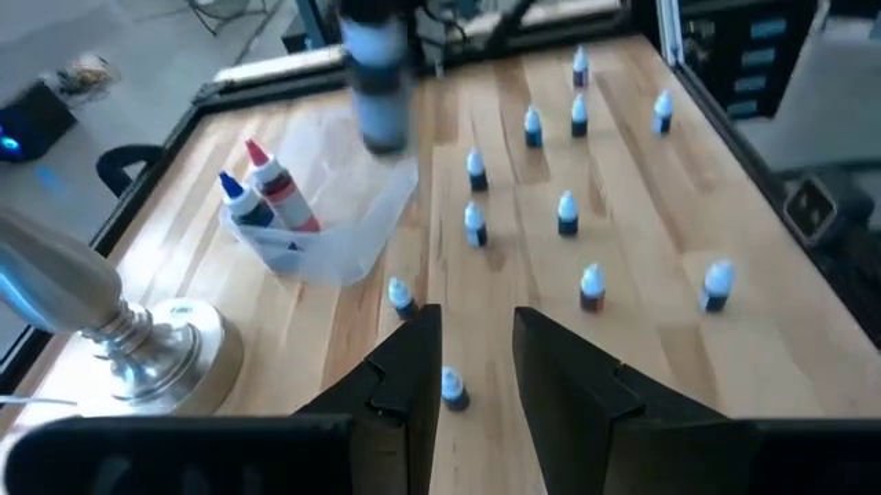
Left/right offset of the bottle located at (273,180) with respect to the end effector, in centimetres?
About 17.9 cm to the left, I think.
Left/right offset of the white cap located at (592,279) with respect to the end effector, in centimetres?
About 10.5 cm to the right, I think.
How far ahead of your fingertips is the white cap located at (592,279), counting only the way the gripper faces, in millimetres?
Roughly 224 mm ahead of the tips.
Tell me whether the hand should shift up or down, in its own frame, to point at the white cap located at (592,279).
Move down.
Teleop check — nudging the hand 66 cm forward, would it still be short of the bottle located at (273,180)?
no
